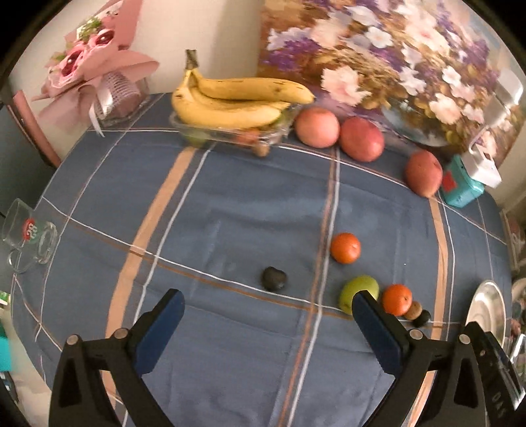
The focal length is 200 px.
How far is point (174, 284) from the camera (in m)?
0.213
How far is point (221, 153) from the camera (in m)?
0.295
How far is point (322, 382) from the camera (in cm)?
17.3
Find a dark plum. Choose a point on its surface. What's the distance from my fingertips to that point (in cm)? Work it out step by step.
Where the fingertips would meet: at (265, 283), depth ≈ 13.1 cm
Dark plum: at (274, 278), depth ≈ 20.8 cm
Forward = object depth − fingertip depth = 20.8 − 13.1 = 7.7 cm
Right of the fingertips ≈ 0.9 cm
Down from the fingertips ≈ 1.6 cm
Total distance = √(forward² + right² + down²) = √(7.7² + 0.9² + 1.6²) = 7.9 cm
